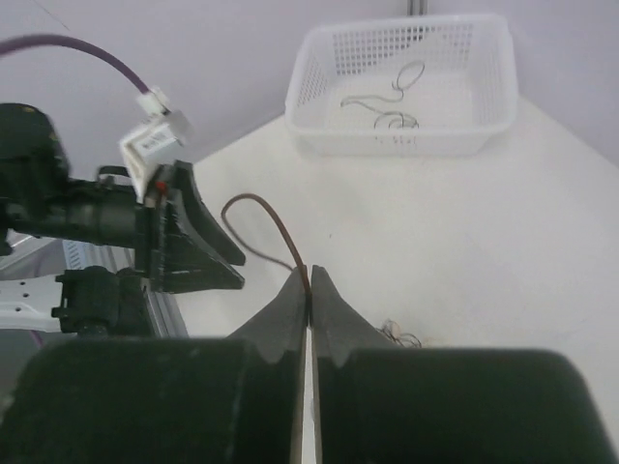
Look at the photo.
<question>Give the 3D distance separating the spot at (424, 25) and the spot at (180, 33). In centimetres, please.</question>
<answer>I'd say 43.7cm.</answer>
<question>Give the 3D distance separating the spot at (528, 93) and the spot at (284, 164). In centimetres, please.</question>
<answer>I'd say 46.2cm.</answer>
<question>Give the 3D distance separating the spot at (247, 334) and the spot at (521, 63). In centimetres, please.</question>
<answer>I'd say 76.0cm.</answer>
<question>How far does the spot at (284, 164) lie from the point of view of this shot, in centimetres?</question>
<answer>The camera is 71.8cm from the spot at (284, 164).</answer>
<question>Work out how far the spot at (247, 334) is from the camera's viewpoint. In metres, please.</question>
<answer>0.083m, roughly.</answer>
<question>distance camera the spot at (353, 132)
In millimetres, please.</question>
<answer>590mm from the camera.</answer>
